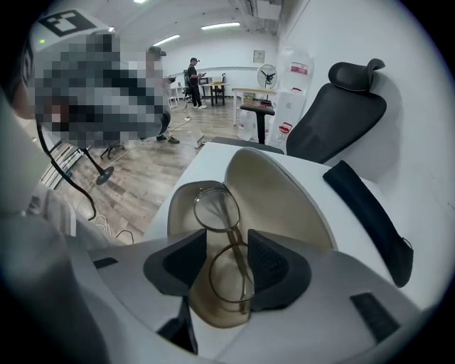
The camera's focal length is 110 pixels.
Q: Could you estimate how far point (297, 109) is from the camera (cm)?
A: 90
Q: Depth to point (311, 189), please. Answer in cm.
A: 18
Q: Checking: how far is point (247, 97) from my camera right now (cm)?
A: 329
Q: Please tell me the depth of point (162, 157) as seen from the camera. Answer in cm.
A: 156
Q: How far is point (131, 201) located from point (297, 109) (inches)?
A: 85
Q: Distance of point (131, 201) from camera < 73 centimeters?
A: no
